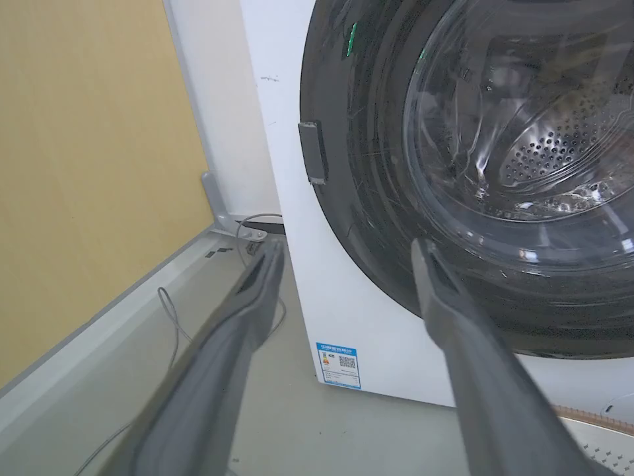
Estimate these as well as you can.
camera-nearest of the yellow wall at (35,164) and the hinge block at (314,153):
the hinge block
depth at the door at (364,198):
33.7 cm
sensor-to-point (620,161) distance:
28.3 cm
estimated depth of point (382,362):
50.3 cm
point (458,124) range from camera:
31.8 cm
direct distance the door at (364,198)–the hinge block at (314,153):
7.1 cm
